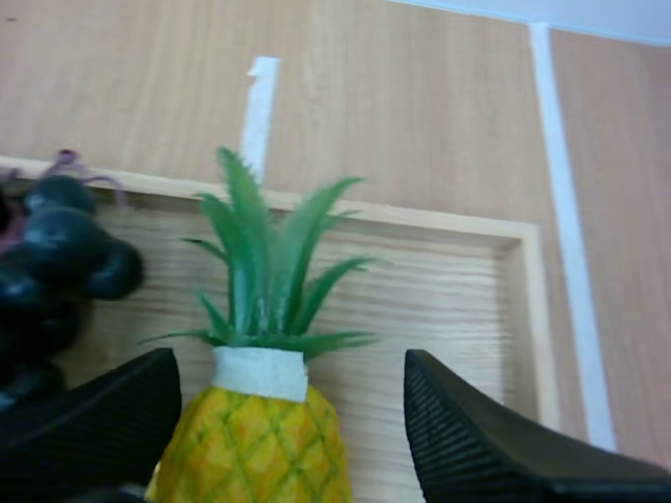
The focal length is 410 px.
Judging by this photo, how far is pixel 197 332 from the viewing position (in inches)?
5.87

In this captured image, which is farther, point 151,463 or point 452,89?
point 452,89

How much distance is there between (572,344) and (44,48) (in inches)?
11.75

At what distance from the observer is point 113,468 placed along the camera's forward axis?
8.2cm

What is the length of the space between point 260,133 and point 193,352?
0.111 metres

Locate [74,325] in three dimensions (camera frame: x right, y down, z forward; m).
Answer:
(-0.093, 0.025, 0.143)

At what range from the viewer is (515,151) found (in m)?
0.221

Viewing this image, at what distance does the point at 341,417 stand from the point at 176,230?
104 mm

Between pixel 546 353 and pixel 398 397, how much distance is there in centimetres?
6.1

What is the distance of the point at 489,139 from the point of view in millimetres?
221

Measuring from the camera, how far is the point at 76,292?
132 millimetres

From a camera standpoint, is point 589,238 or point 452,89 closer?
point 589,238

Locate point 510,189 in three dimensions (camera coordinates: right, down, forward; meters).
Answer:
(0.090, -0.035, 0.213)

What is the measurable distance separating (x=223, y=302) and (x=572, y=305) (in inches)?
6.42

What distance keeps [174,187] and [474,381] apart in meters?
0.147

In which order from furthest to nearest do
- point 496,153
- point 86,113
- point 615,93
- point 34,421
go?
point 615,93, point 496,153, point 86,113, point 34,421

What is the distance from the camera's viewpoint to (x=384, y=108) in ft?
0.719

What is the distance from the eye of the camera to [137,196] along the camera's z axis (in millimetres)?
166

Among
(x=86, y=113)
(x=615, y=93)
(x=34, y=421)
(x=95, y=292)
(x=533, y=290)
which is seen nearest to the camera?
(x=34, y=421)

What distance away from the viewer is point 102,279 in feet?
0.427

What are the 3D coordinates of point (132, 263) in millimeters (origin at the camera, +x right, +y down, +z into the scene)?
(-69, 3, 135)

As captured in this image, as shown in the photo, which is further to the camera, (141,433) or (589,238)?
(589,238)

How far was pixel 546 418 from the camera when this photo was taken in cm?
15.2
